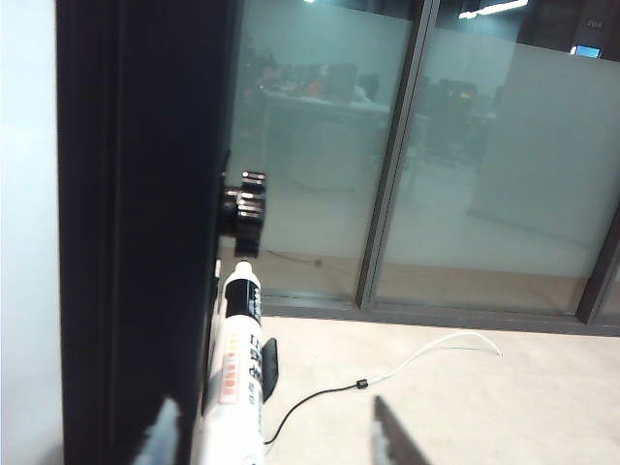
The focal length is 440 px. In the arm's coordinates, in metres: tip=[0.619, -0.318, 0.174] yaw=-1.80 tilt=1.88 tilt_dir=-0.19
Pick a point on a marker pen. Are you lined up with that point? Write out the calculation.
Marker pen: at (237, 379)
Going straight down, the gripper lands at: (267, 447)
Gap right in the image ≈ -0.011 m
Gap up in the image ≈ 0.020 m
Image right, in the arm's axes = (cos(yaw), sin(yaw)) = (cos(-1.80), sin(-1.80)) = (-0.227, -0.974)
Image up, in the arm's axes = (-sin(yaw), cos(yaw)) = (0.974, -0.227)
Move = gap right × image right + gap up × image up = -0.011 × (-0.227, -0.974) + 0.020 × (0.974, -0.227) = (0.022, 0.006) m
New position = tip + move = (0.619, -0.318) + (0.022, 0.006) = (0.641, -0.312) m
Distance to move = √(0.022² + 0.006²) = 0.023 m
Lined up (within 0.02 m)? 0.023 ≥ 0.02, so no
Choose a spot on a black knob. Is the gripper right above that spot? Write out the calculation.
Black knob: at (243, 207)
Going straight down, the gripper lands at: (267, 447)
Gap right in the image ≈ -0.015 m
Gap up in the image ≈ 0.018 m
Image right, in the arm's axes = (cos(yaw), sin(yaw)) = (cos(-1.80), sin(-1.80)) = (-0.227, -0.974)
Image up, in the arm's axes = (-sin(yaw), cos(yaw)) = (0.974, -0.227)
Move = gap right × image right + gap up × image up = -0.015 × (-0.227, -0.974) + 0.018 × (0.974, -0.227) = (0.021, 0.011) m
New position = tip + move = (0.619, -0.318) + (0.021, 0.011) = (0.640, -0.307) m
Distance to move = √(0.021² + 0.011²) = 0.024 m
Lined up (within 0.02 m)? 0.024 ≥ 0.02, so no
